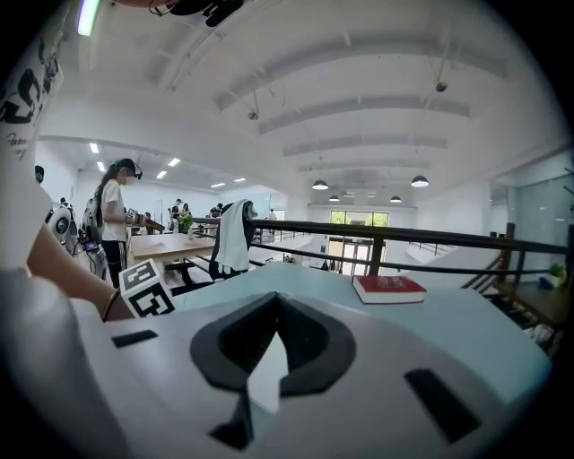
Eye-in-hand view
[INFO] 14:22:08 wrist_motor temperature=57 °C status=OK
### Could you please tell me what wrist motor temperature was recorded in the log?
The log recorded a wrist motor temperature of 57 °C.

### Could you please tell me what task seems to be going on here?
Possibly handling an item on a table

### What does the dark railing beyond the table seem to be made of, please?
Probably metal

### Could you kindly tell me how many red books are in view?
One red book

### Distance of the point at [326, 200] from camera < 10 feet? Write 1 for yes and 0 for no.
0

